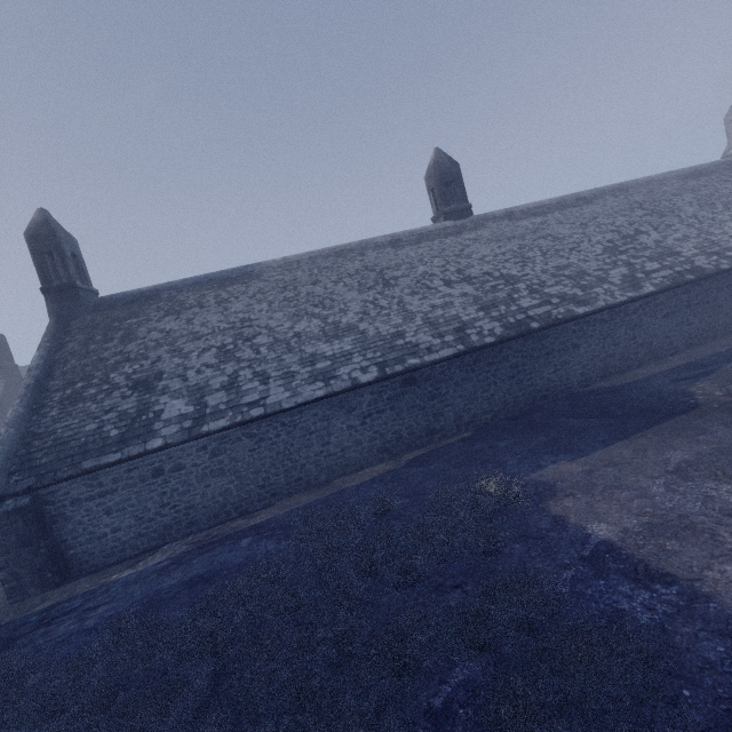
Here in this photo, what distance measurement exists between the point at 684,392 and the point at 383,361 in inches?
370

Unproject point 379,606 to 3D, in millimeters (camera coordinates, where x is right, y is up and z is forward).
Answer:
(219, -4006, 6090)

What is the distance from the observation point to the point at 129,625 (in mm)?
7254

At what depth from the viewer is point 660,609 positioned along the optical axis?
4695 millimetres

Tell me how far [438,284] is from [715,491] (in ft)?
37.8

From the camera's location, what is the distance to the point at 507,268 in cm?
1678

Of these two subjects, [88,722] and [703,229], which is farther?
[703,229]

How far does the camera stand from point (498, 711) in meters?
3.84

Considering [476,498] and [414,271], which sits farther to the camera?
[414,271]

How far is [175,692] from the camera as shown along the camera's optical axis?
16.7 ft

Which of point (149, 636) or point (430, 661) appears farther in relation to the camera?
point (149, 636)

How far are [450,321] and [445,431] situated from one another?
13.8 feet

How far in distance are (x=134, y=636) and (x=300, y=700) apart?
4006 millimetres

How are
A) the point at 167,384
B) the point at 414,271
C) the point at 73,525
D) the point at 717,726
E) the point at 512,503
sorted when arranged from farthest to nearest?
1. the point at 414,271
2. the point at 167,384
3. the point at 73,525
4. the point at 512,503
5. the point at 717,726

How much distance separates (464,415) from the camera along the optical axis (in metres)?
13.3

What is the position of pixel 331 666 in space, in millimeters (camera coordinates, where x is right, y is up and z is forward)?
(-487, -4188, 5105)

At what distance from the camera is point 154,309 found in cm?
1541

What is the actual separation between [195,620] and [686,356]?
1885cm

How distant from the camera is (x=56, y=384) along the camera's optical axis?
12.7m

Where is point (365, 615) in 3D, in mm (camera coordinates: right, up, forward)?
(-9, -3950, 5785)

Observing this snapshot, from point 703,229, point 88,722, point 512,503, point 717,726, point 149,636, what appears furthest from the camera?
point 703,229

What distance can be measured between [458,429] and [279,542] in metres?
7.18

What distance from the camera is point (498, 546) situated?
6.48 m
